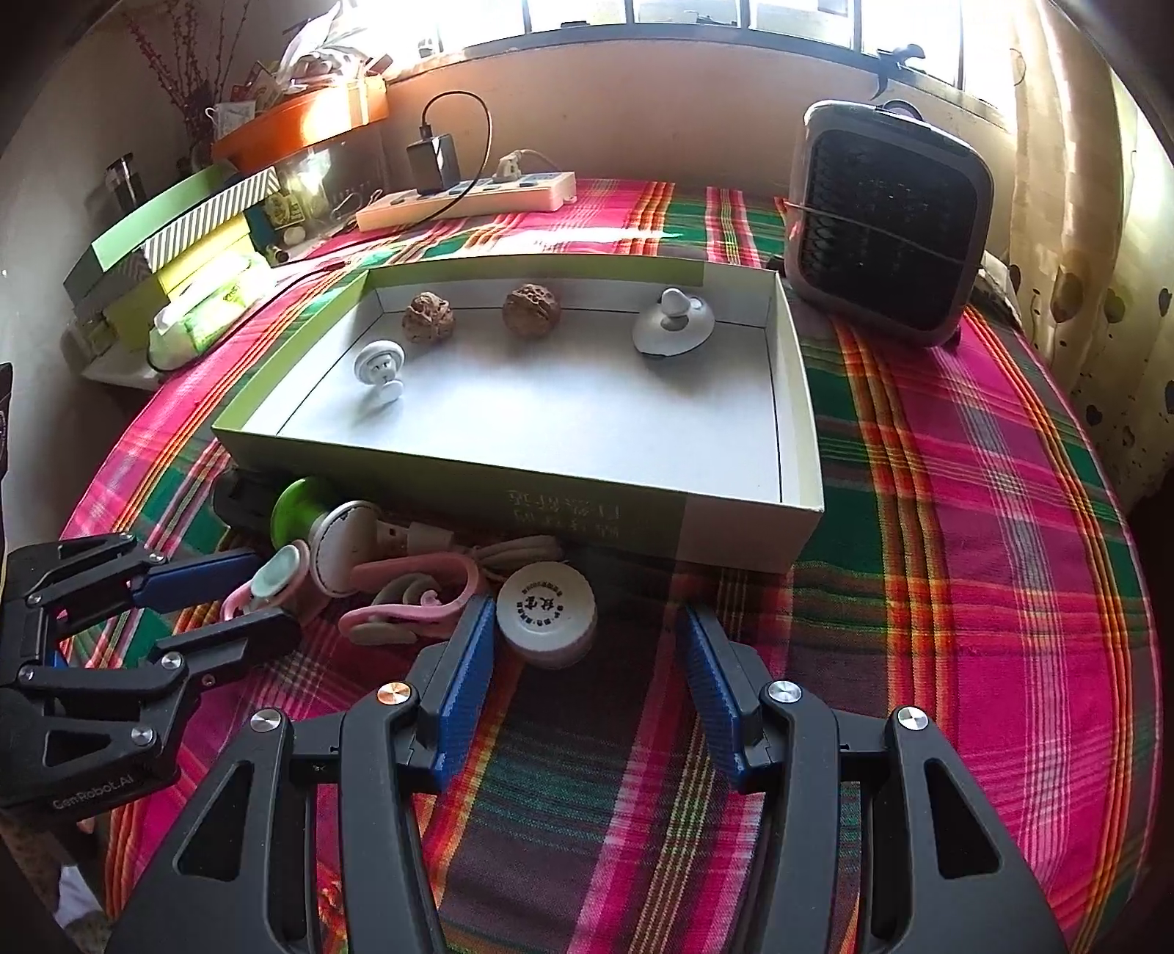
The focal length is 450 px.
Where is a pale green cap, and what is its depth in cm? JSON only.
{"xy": [276, 580], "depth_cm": 12.0}
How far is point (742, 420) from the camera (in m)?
0.174
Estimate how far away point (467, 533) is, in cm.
14.6
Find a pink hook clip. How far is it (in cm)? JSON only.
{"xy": [412, 602], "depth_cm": 12.5}
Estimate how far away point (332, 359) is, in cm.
22.6
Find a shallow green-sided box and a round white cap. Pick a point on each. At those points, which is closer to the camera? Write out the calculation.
Shallow green-sided box: at (800, 412), depth ≈ 13.5 cm
Round white cap: at (547, 613), depth ≈ 11.4 cm
Depths: 11.4 < 13.5
Closer: round white cap
